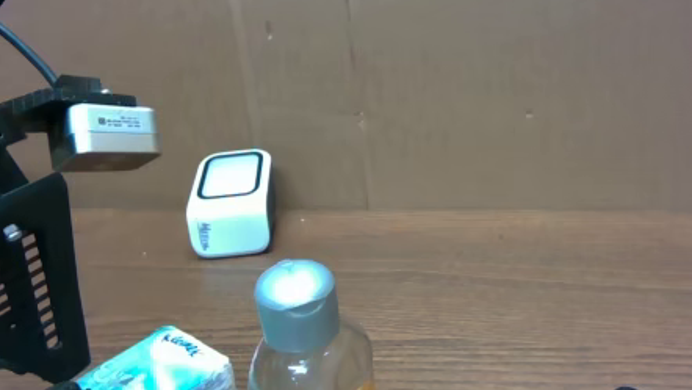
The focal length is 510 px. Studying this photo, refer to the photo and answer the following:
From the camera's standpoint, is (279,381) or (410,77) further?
(410,77)

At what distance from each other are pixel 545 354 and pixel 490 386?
0.178 feet

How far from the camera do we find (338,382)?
0.192 metres

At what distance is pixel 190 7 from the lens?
62.7cm

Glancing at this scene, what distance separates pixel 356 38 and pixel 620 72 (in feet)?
0.932

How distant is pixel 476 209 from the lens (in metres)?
0.619

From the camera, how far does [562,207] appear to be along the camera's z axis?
590mm

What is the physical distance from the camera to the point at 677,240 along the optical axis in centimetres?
49.7

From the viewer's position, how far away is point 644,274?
0.447m

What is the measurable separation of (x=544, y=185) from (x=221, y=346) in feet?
1.308

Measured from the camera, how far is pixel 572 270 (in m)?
0.467

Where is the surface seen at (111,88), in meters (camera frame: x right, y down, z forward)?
(-0.316, -0.143, 0.703)

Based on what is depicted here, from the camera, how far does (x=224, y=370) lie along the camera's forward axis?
23.0 centimetres

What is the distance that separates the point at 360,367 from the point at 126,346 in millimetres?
313

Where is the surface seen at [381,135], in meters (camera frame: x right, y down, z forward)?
(0.043, -0.071, 0.619)

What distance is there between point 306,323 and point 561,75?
465mm

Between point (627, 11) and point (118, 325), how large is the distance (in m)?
0.576

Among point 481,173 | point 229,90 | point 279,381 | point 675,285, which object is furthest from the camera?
point 229,90

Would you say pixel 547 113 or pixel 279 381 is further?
pixel 547 113

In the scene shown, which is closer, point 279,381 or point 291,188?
point 279,381

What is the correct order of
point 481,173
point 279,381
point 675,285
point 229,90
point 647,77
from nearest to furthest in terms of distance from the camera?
point 279,381, point 675,285, point 647,77, point 481,173, point 229,90

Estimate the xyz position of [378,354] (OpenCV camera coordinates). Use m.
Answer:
(0.025, 0.124, 0.389)

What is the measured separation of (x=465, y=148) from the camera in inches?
23.49
